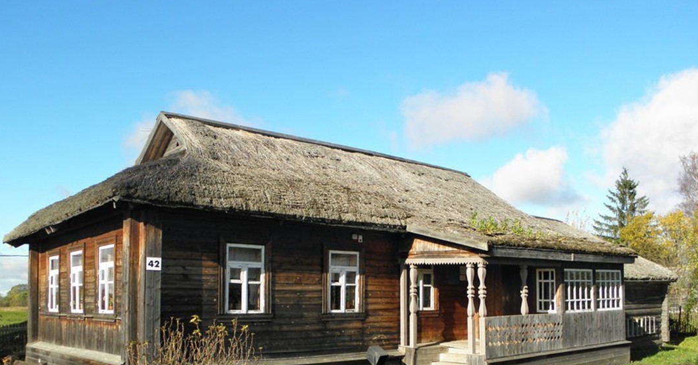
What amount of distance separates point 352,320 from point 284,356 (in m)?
2.07

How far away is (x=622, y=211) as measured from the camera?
53.3m

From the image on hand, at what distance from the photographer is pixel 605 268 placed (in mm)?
20187

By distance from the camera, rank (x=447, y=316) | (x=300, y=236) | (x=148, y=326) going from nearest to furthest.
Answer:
(x=148, y=326)
(x=300, y=236)
(x=447, y=316)

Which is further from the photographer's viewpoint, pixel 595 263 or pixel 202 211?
pixel 595 263

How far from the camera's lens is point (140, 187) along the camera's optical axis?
38.6ft

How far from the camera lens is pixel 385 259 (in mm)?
16314

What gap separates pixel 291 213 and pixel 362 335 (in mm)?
3690

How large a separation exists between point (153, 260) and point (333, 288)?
4532 mm

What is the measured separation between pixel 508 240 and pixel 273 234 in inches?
207

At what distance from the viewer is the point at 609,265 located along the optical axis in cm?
2033

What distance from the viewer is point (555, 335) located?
1751 centimetres

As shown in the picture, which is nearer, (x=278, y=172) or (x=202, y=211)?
(x=202, y=211)

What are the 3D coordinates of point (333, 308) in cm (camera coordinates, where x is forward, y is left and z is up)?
(1521, 33, -273)

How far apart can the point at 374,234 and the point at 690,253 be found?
671 inches

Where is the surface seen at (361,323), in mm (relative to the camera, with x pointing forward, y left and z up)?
(15636, -277, -3144)

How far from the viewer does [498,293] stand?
18.7m

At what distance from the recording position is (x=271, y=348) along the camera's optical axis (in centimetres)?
1380

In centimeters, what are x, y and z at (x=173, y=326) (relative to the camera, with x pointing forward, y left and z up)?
(1237, 311, -256)

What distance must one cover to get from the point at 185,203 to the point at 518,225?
975 centimetres

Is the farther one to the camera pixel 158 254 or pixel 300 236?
pixel 300 236

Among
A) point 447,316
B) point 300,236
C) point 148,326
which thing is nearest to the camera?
point 148,326

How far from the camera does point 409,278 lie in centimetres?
1663
